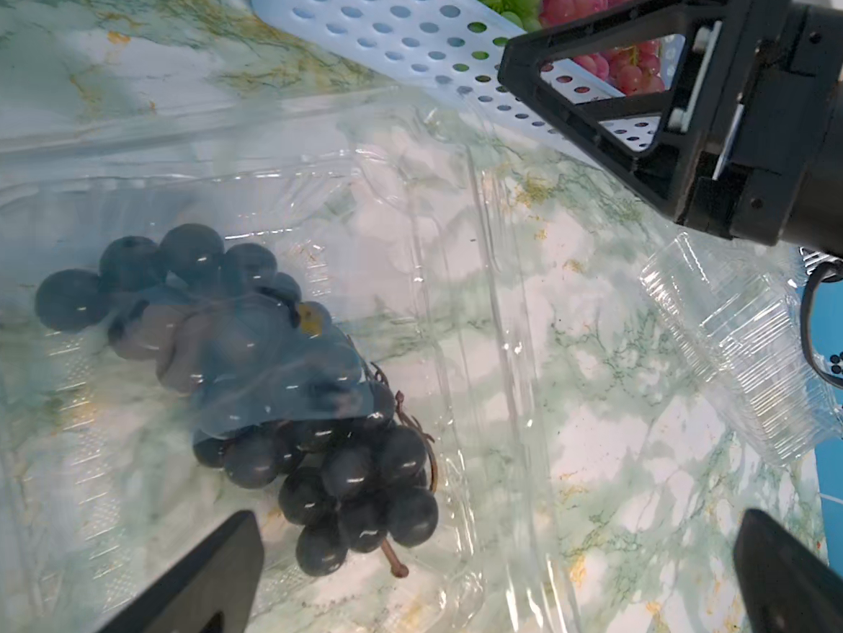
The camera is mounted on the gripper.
Please report the distance between the fingertips and the container at (79, 499). No need to be exact. Answer: ~15 centimetres
